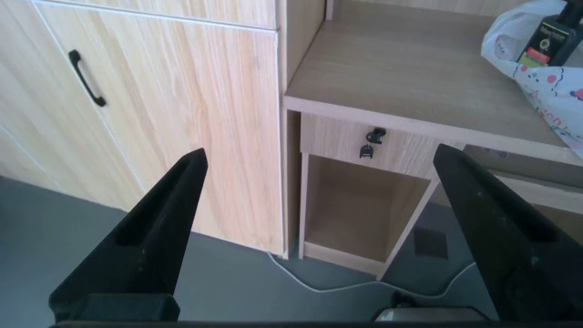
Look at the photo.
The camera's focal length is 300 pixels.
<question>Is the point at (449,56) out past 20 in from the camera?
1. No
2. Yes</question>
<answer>2. Yes</answer>
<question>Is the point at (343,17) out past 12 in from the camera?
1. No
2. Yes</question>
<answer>2. Yes</answer>
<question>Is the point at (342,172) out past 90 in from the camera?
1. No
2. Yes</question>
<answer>1. No</answer>
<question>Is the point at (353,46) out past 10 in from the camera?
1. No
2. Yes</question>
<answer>2. Yes</answer>
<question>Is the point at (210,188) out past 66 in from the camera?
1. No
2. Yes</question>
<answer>1. No</answer>
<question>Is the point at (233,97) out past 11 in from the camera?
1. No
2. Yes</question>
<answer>2. Yes</answer>
